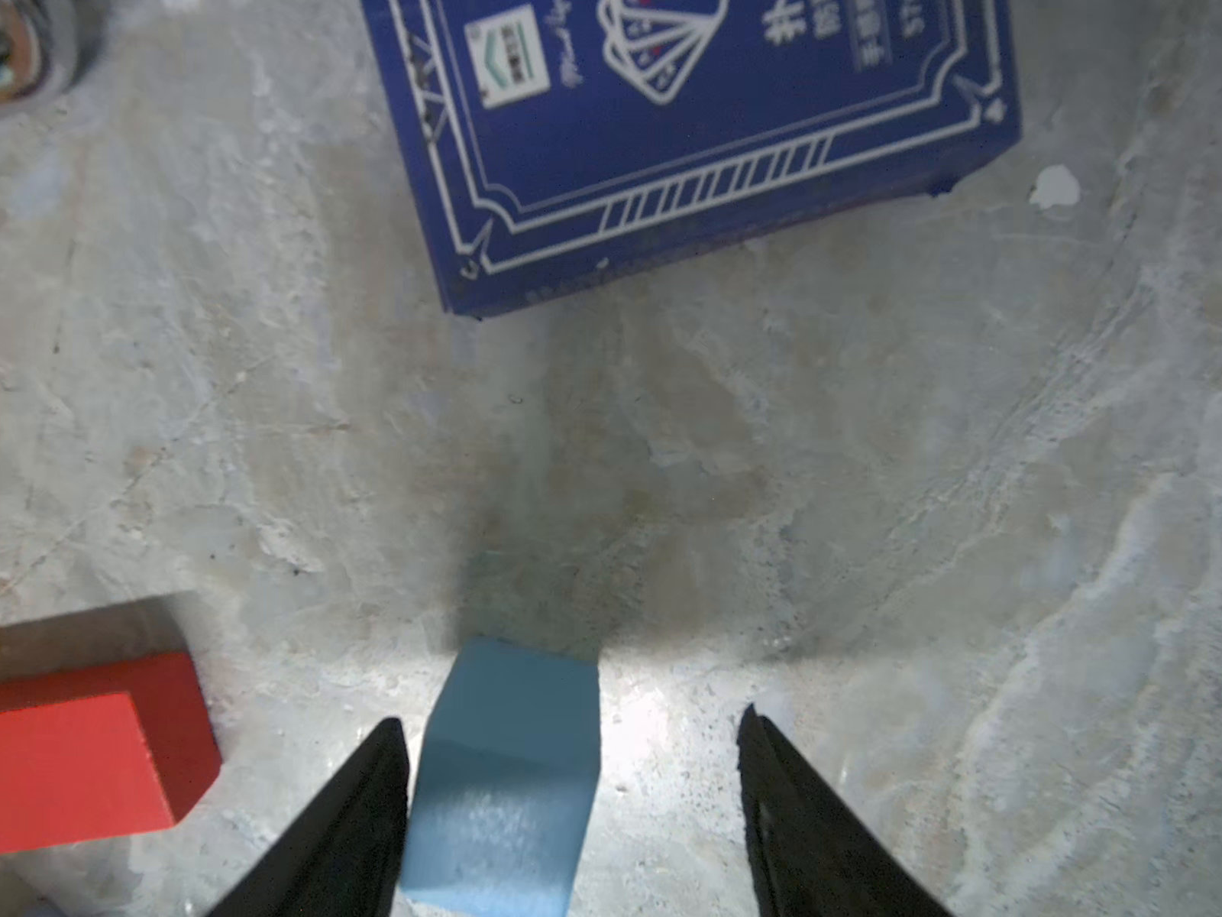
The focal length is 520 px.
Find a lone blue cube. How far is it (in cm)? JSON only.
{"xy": [506, 763], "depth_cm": 8.1}
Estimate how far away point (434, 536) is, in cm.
10.9
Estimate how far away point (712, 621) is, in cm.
10.9
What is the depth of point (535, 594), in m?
0.11
